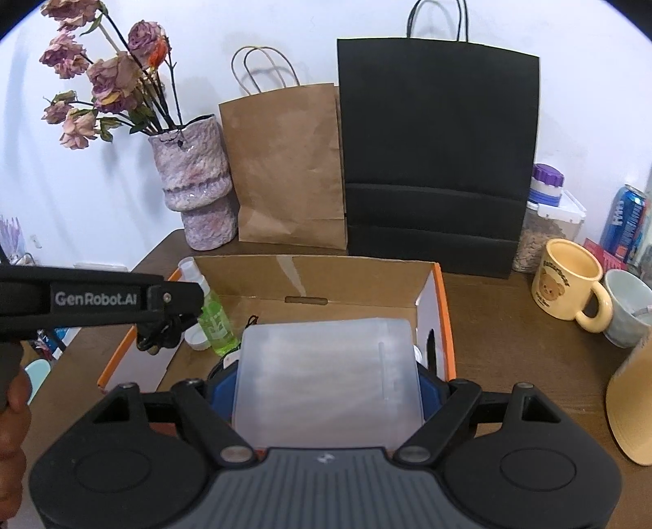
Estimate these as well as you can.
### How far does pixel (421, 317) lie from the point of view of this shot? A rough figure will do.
34 centimetres

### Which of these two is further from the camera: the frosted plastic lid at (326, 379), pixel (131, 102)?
pixel (131, 102)

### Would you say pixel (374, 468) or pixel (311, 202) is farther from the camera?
pixel (311, 202)

